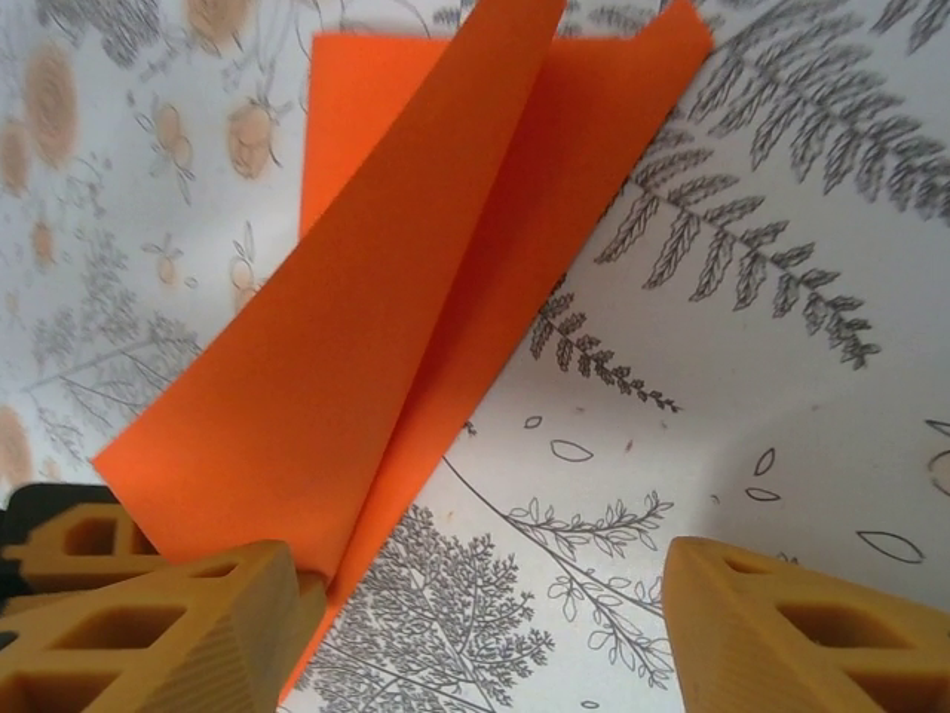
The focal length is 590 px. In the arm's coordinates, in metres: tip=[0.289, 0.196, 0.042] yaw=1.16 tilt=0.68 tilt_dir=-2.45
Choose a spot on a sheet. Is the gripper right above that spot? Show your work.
Sheet: at (731, 372)
Where the gripper would land: (561, 509)
Error right in the image ≈ 0.030 m
Error up in the image ≈ 0.032 m
Image right, in the arm's axes = (cos(yaw), sin(yaw)) = (cos(1.16), sin(1.16)) = (0.399, 0.917)
Image up, in the arm's axes = (-sin(yaw), cos(yaw)) = (-0.917, 0.399)
Move = error right * image right + error up * image up = 0.030 * (0.399, 0.917) + 0.032 * (-0.917, 0.399) = (-0.017, 0.040) m
Goal = tip + move = (0.289, 0.196) + (-0.017, 0.040) = (0.272, 0.236) m
Distance to move = sqrt((-0.017)^2 + 0.040^2) = 0.043 m
Lined up (within 0.02 m)? 0.043 >= 0.02, so no
